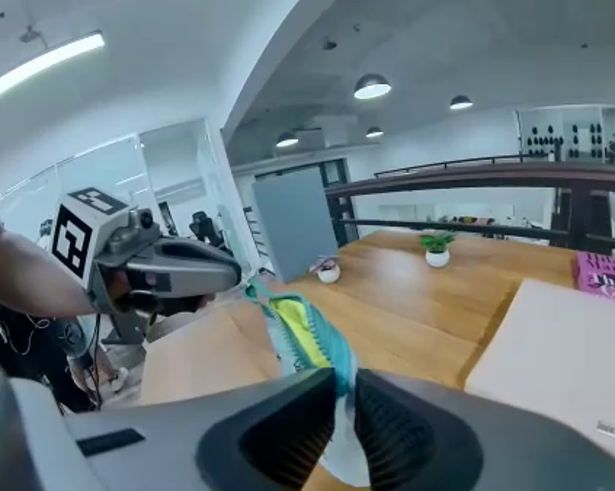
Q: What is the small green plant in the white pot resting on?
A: The small potted plant is on the wooden table.
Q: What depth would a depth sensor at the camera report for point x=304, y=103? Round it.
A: Looks like 16 feet.
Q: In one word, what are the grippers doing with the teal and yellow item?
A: Holding
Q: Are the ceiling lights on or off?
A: On
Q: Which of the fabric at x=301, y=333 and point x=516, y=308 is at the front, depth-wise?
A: That's the fabric at x=301, y=333.
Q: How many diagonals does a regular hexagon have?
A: Nine
